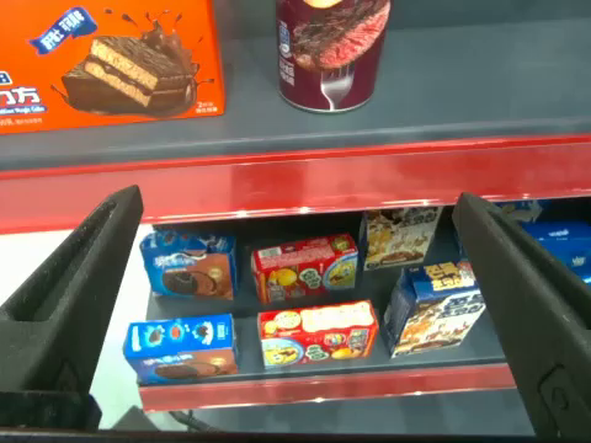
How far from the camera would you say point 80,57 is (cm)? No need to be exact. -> It's 23 cm away.
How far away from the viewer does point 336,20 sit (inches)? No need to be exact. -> Around 9 in.
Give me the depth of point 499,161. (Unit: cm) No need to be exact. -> Close to 27 cm.
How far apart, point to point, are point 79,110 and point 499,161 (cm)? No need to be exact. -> Around 27 cm, point to point.
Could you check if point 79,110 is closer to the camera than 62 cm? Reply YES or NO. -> YES
